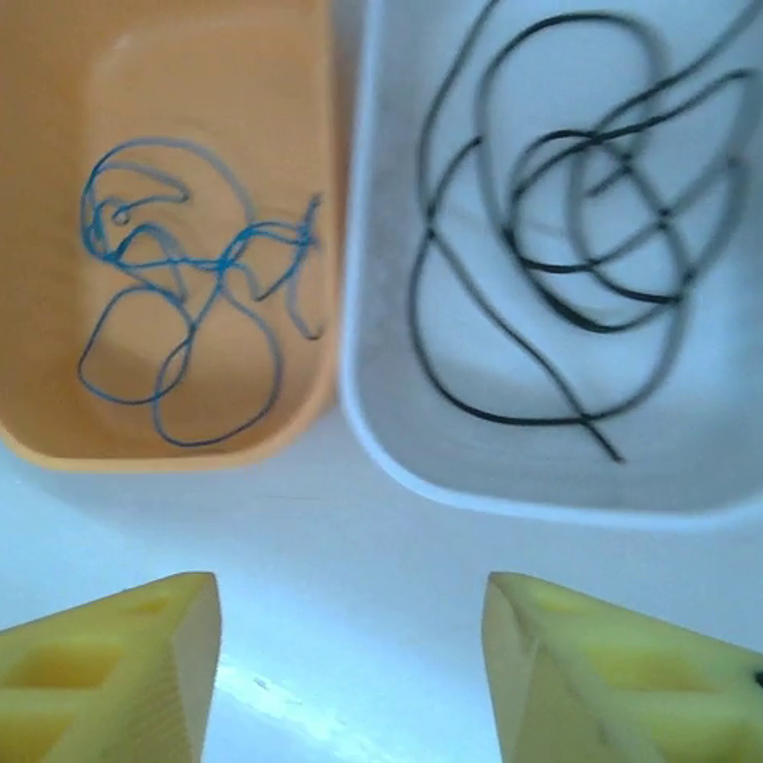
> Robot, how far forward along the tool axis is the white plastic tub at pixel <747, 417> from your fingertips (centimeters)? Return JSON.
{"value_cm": 13.6}
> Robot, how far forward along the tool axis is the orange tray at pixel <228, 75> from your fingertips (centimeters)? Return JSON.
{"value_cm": 28.3}
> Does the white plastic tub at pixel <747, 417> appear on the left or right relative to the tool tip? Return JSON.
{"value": "right"}
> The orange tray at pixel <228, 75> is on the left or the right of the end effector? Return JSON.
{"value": "left"}
